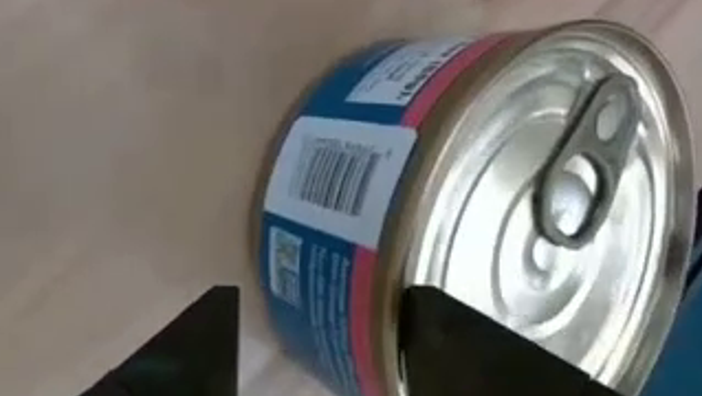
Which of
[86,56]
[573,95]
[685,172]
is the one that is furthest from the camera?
[685,172]

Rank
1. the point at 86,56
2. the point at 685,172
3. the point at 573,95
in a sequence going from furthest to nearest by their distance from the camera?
the point at 685,172 > the point at 573,95 > the point at 86,56

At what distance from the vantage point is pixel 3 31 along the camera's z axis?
9.6 cm

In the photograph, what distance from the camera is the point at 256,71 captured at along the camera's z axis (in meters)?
0.126

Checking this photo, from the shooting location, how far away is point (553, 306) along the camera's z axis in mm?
135

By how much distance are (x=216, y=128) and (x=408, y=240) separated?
4.0 cm

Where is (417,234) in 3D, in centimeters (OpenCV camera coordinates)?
(0.9, 0.5, 10.8)

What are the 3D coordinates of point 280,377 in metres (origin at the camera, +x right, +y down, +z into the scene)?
(-0.015, 0.036, 0.144)

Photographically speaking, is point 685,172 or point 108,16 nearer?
point 108,16

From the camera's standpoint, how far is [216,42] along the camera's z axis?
11.9cm

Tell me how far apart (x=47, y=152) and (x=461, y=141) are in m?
0.064

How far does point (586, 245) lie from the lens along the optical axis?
136 mm

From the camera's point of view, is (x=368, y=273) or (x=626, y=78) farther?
(x=626, y=78)

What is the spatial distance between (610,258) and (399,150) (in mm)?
53

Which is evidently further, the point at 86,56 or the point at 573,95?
the point at 573,95

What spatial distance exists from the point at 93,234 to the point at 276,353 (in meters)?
0.046

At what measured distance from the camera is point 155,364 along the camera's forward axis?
0.073 metres

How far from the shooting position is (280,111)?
13.1 cm

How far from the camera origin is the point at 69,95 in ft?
0.341

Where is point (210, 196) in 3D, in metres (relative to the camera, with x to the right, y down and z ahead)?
(-0.025, 0.000, 0.125)

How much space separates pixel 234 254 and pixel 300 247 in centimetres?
1.5

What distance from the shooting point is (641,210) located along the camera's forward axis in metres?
0.145
